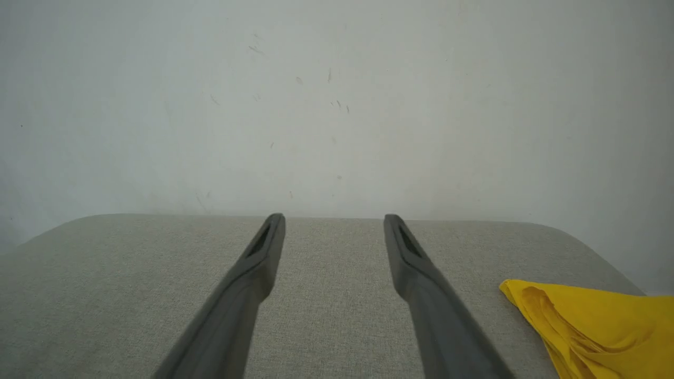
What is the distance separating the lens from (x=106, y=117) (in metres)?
0.645

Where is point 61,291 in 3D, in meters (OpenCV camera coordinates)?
(-0.369, 0.139, 0.332)

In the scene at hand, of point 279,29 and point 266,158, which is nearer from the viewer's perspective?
point 279,29

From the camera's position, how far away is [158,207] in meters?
0.747

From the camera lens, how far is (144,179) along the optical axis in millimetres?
711

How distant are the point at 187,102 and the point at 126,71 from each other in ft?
0.528

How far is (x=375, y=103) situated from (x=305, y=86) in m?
0.150

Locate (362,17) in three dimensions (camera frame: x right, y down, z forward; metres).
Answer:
(0.051, -0.313, 0.469)

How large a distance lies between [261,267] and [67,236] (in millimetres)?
661

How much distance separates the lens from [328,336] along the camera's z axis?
0.858ft

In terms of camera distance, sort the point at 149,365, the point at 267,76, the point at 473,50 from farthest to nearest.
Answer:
the point at 267,76 > the point at 473,50 > the point at 149,365

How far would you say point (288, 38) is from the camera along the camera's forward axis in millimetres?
502

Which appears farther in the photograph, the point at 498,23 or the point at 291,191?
the point at 291,191

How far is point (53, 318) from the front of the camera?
0.955 feet

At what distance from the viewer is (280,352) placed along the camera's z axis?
0.247 m

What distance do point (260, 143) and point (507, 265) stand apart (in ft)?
1.736

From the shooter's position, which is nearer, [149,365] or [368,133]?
[149,365]

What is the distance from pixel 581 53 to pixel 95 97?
1.050 m

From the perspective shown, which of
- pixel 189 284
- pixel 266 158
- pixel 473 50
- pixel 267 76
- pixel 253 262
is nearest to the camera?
pixel 253 262

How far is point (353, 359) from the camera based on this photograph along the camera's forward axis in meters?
0.241

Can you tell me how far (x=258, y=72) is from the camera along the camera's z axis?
539mm

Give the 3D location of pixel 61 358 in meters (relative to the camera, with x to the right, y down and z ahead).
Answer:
(-0.282, 0.175, 0.249)

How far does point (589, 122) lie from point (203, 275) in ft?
2.369
